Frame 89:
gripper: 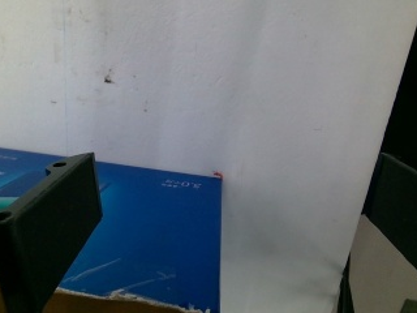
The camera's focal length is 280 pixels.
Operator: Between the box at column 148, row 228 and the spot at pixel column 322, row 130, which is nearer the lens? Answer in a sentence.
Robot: That would be the box at column 148, row 228.
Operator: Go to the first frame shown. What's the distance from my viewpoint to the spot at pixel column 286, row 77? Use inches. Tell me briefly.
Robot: Around 9.8 inches.
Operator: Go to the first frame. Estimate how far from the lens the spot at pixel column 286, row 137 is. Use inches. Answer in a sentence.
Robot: I'd estimate 10.4 inches.
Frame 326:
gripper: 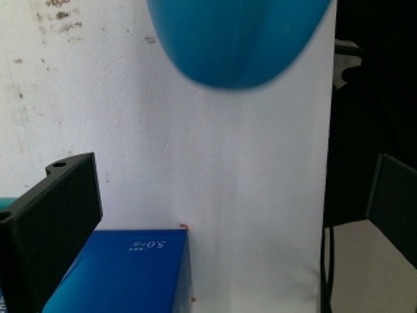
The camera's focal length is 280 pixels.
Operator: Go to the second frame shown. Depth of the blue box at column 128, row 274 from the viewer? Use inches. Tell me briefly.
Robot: Depth: 9.3 inches.
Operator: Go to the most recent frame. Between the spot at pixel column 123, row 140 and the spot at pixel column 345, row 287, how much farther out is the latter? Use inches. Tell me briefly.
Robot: Roughly 31.7 inches.
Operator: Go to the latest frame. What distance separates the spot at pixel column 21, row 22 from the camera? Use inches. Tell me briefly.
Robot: Somewhere near 9.9 inches.
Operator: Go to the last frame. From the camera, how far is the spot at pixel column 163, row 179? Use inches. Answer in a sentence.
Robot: It's 11.4 inches away.
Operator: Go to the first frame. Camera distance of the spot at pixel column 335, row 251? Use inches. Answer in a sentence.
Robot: That's 11.6 inches.
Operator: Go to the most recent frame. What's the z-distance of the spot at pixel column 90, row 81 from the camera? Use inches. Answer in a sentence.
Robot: I'd estimate 10.4 inches.
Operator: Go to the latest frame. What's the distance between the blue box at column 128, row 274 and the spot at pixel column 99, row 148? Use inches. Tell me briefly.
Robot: Around 4.9 inches.
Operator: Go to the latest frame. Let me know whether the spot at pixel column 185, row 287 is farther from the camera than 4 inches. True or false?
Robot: True
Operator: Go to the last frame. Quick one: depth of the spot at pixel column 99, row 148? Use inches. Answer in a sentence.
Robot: Its depth is about 11.1 inches.
